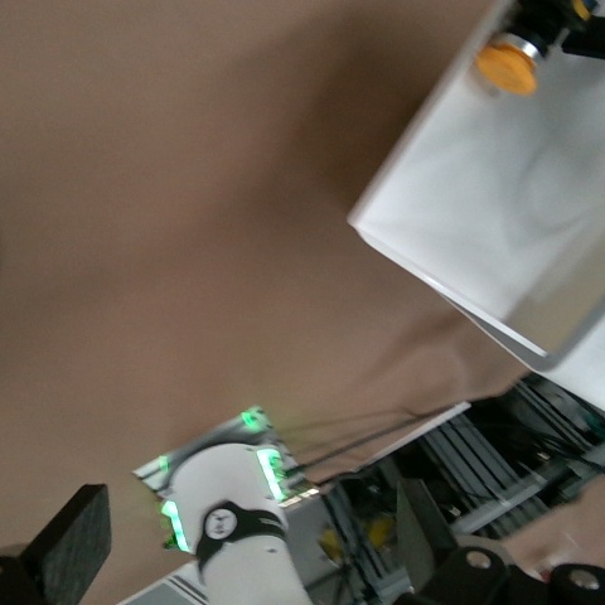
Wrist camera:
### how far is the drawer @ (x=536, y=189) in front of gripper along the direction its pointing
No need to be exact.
28 cm

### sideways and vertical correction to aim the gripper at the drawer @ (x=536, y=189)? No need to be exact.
23 cm to the right, then 14 cm up

